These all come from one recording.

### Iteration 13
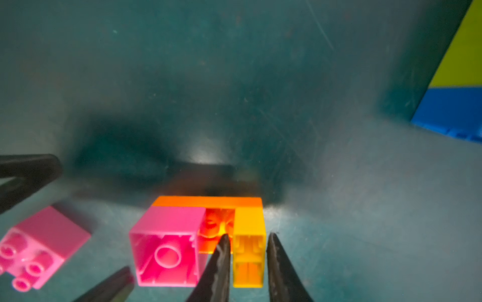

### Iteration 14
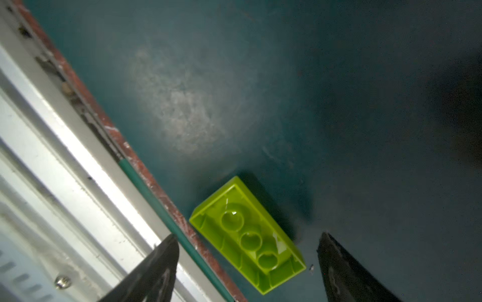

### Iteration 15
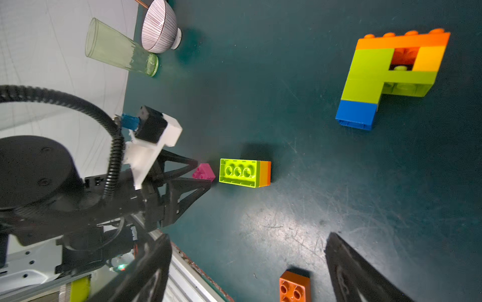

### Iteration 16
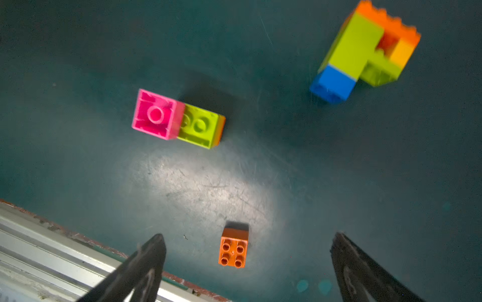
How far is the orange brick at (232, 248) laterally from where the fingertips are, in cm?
1.7 cm to the left
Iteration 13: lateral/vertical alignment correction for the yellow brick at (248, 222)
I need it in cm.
0.1 cm to the right, 1.7 cm up
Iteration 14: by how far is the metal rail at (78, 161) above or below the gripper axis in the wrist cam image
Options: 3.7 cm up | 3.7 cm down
3.7 cm up
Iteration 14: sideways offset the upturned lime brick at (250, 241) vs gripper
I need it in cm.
0.2 cm to the right
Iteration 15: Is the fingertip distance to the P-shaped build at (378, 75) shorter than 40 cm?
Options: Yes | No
Yes
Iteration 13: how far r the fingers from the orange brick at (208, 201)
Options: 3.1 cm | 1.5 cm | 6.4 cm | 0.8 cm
3.1 cm
